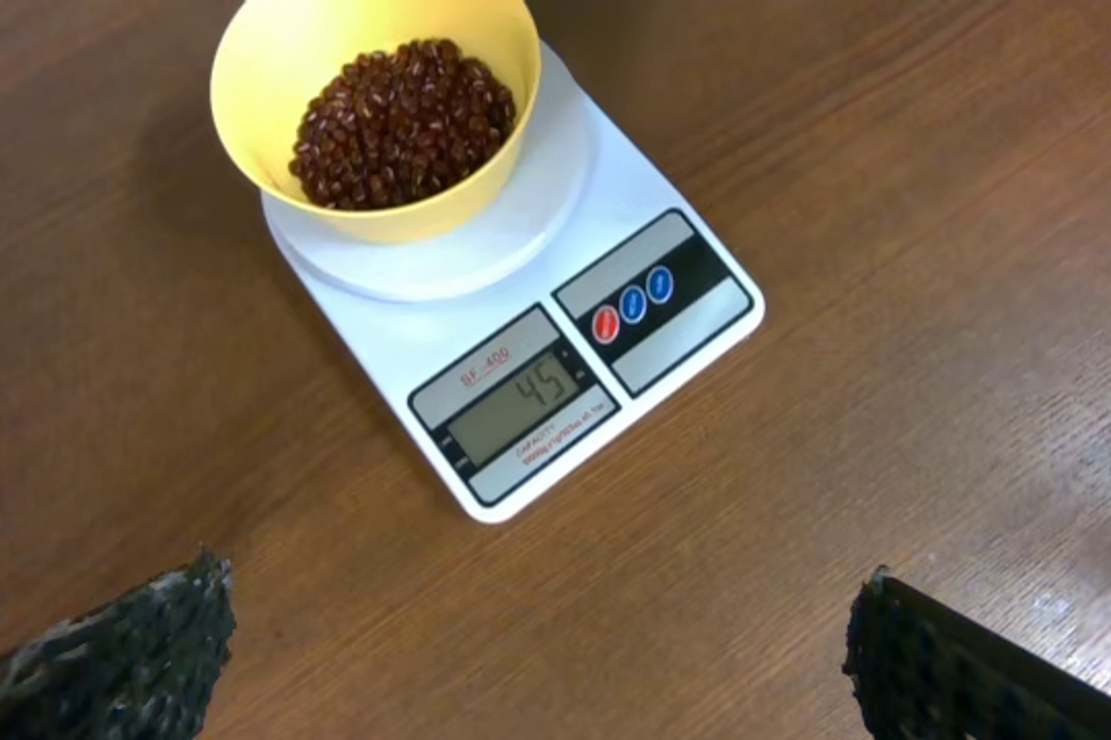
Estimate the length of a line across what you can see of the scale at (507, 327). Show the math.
True size ≈ 15.2 cm
Edges: (367, 371), (651, 164)
Size in the image = √((651 - 367)² + (371 - 164)²) = 351 px
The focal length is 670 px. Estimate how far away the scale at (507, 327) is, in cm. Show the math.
Depth = focal length · true size / size in the image = 670 · 15.2 / 351 = 29.0 cm
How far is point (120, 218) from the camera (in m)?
0.322
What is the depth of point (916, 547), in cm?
26.7
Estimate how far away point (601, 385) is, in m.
0.273
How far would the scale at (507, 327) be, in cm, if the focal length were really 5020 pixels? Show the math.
Depth = focal length · true size / size in the image = 5020 · 15.2 / 351 = 217.4 cm
